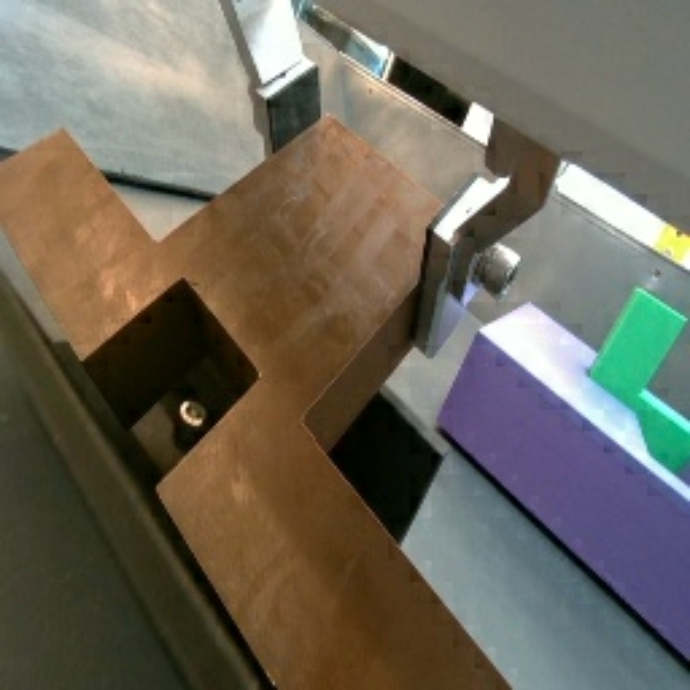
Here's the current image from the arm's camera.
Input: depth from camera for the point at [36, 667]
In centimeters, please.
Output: 8.9 cm
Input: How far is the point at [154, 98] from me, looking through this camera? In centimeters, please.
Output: 32.5 cm
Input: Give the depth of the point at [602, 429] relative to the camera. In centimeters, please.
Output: 21.0 cm
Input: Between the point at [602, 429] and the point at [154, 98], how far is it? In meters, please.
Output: 0.347 m
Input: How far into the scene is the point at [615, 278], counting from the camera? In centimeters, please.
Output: 46.8 cm
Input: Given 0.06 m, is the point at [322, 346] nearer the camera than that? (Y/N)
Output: N
